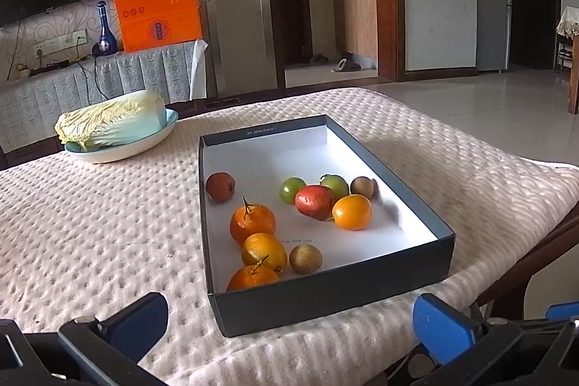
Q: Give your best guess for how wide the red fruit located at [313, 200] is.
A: The red fruit located at [313, 200]: about 34 millimetres.
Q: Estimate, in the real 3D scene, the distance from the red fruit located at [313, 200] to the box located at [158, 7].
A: Somewhere around 1658 millimetres.
